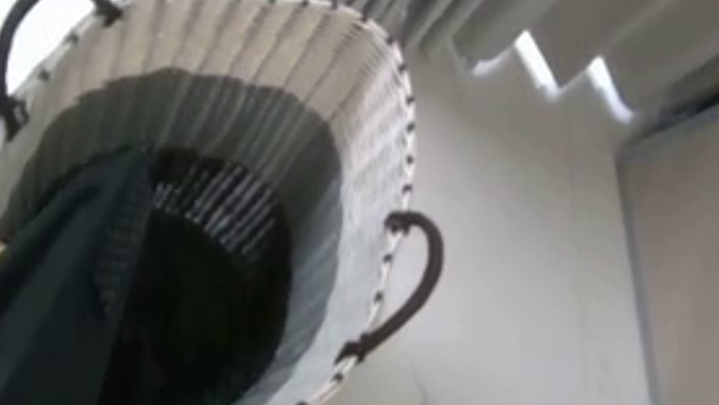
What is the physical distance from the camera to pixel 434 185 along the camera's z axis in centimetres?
138.2

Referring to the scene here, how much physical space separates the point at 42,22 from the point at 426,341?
0.71 meters

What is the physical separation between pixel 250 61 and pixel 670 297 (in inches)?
35.80

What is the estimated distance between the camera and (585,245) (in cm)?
147.9

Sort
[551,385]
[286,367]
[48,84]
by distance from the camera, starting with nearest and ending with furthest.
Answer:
[48,84], [286,367], [551,385]

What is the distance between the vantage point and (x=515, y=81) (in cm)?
152.7

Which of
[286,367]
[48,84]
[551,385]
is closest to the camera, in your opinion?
[48,84]

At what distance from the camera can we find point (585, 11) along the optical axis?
1.35 metres

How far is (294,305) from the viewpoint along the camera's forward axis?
1.01 m

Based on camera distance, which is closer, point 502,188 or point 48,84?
point 48,84

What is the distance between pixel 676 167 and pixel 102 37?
3.519 feet

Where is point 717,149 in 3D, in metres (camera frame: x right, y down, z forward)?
(0.616, -0.092, 1.411)

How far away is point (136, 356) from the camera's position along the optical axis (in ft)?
3.54

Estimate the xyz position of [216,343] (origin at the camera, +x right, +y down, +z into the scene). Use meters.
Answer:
(-0.186, 0.185, 1.118)

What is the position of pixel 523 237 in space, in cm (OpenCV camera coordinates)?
(28.0, 5.8, 142.3)

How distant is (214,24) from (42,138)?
0.645 feet

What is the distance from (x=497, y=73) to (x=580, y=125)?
0.19 metres

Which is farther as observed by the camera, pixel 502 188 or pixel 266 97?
pixel 502 188

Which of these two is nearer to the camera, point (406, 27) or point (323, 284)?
point (323, 284)

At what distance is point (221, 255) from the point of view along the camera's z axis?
1.14m

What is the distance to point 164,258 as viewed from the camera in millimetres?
1118

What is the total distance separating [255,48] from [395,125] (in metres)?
0.17

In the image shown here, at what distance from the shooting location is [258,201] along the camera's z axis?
109.5 cm
